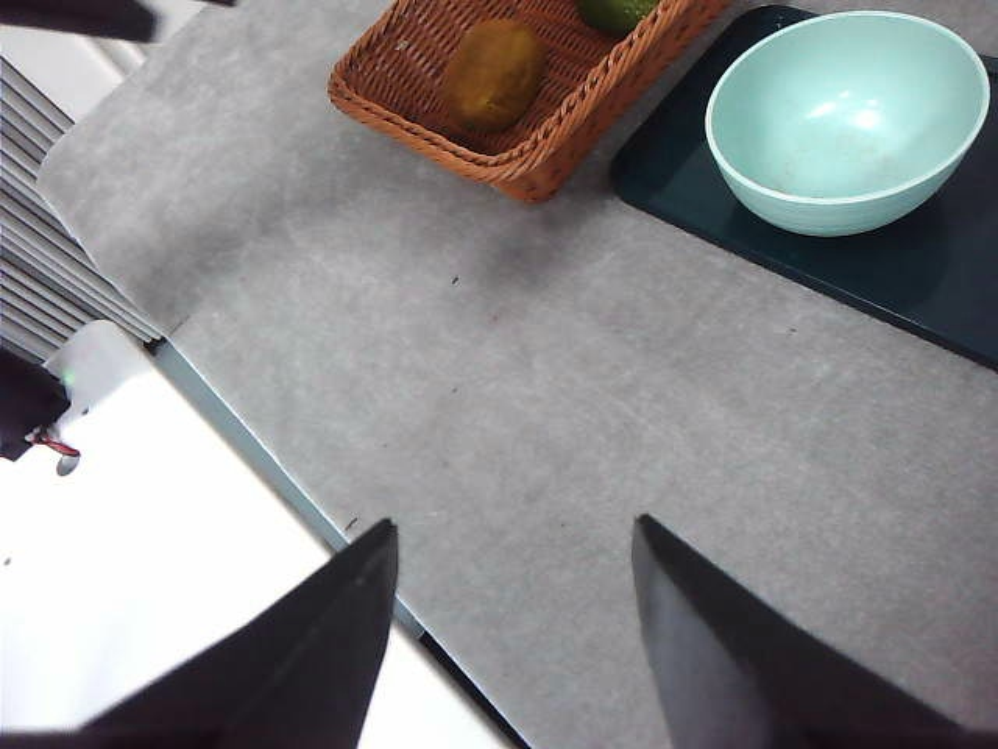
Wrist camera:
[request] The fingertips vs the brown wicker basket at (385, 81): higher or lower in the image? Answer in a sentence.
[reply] The fingertips are lower in the image.
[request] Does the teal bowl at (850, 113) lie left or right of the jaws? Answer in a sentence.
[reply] The answer is right.
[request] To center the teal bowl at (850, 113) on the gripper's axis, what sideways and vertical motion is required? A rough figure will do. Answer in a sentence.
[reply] The in-plane displacement from the gripper axis to the teal bowl at (850, 113) amounts to 18 cm to the right and 6 cm up.
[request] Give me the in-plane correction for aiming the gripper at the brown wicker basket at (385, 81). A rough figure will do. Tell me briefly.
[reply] Just 9 cm to the left and 8 cm up.
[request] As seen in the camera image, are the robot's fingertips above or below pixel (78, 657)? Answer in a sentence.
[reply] In the camera image, the robot's fingertips are above pixel (78, 657).
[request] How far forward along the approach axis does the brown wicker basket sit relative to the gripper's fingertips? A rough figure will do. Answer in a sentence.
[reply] I'd say 43 cm.
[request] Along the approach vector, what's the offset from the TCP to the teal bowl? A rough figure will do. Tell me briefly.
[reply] 30 cm ahead.
